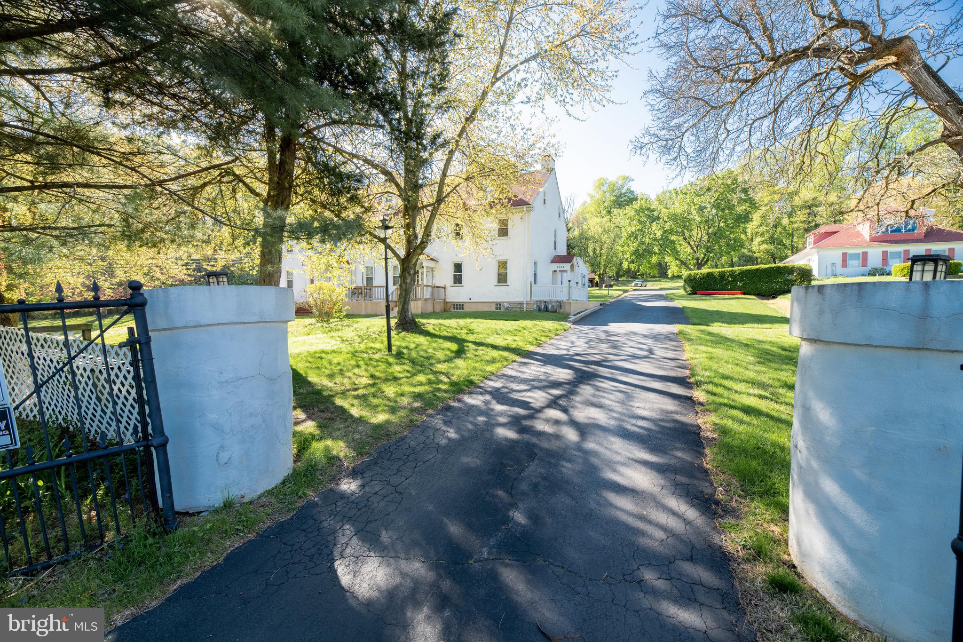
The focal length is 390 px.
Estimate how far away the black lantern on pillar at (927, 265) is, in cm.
213.3
